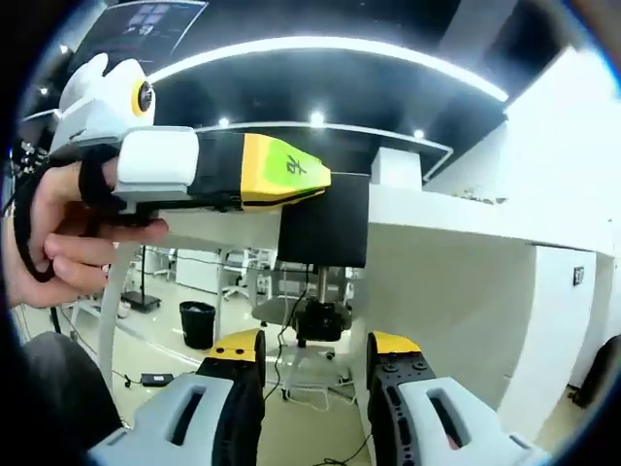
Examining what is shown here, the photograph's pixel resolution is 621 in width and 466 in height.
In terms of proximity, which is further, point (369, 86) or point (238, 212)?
point (369, 86)

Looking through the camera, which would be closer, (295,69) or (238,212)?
(238,212)

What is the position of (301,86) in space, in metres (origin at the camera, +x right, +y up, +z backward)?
(-0.243, 1.925, -2.195)

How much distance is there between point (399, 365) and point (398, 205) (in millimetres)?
89

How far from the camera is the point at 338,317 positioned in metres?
0.130

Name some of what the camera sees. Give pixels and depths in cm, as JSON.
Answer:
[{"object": "knob", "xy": [318, 318], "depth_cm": 12.5}, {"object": "black clamp", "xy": [323, 233], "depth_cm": 11.3}]

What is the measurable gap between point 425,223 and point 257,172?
3.98 inches

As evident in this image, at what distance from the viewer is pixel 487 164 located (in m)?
2.124

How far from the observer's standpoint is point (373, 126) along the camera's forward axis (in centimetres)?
286.7

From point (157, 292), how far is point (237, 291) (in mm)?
1093

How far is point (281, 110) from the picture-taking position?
2646mm

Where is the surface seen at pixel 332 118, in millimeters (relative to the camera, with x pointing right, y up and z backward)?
(191, 1744, -2787)

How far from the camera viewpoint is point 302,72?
194.7 cm

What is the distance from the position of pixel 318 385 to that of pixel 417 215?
109.0 centimetres

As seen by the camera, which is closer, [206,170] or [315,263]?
[206,170]

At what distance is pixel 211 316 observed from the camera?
107.5cm

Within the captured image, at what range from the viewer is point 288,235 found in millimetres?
114

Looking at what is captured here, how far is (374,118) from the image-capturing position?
2695 mm
